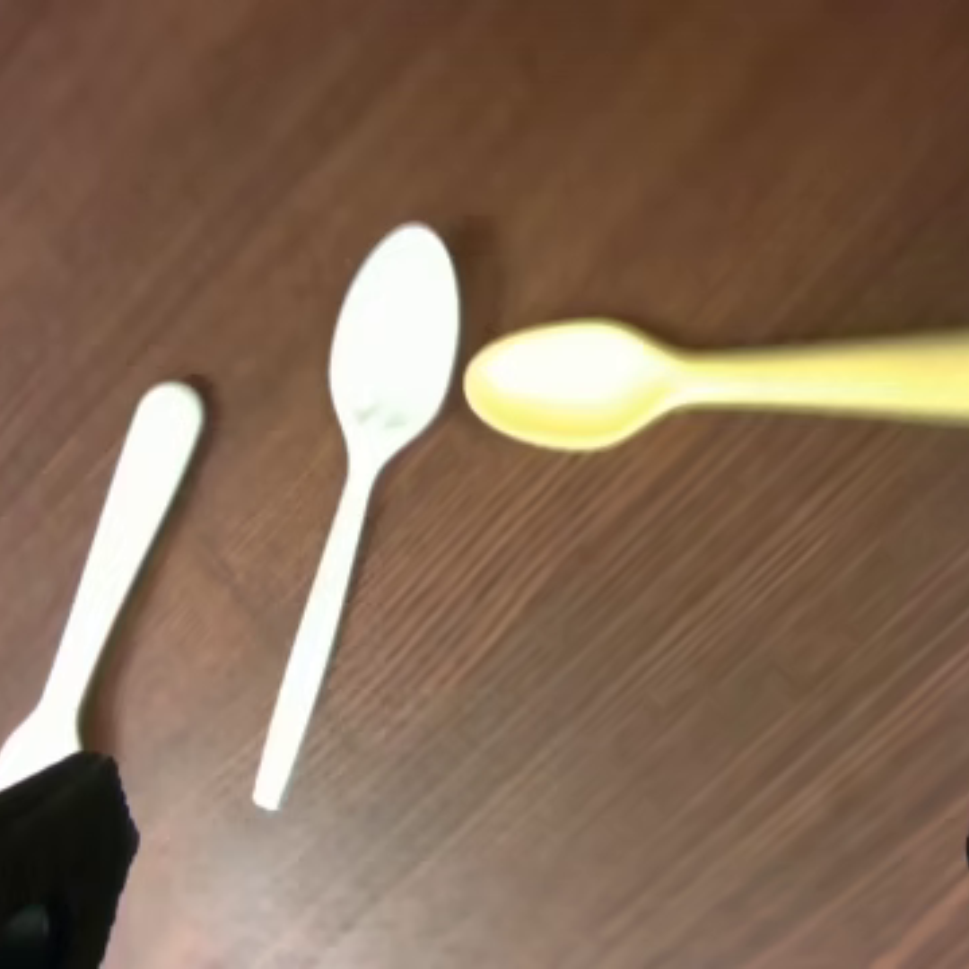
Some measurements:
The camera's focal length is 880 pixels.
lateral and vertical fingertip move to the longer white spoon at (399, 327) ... left: 44 mm and up: 7 mm
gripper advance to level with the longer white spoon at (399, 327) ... 174 mm
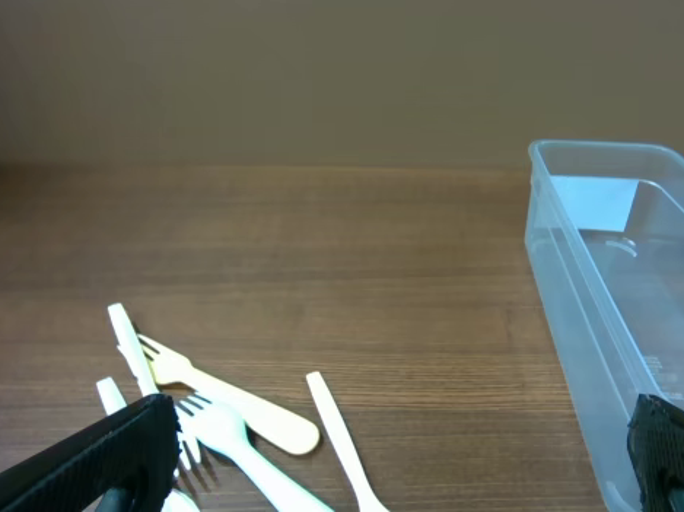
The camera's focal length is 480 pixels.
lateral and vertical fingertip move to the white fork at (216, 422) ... left: 108 mm and down: 134 mm
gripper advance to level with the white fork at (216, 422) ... 127 mm
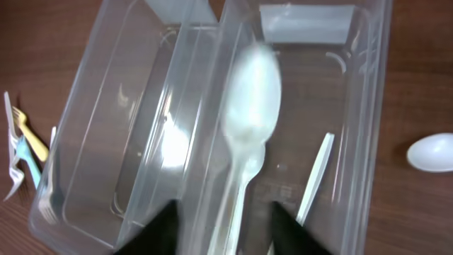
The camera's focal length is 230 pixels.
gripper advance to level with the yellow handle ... 270 mm
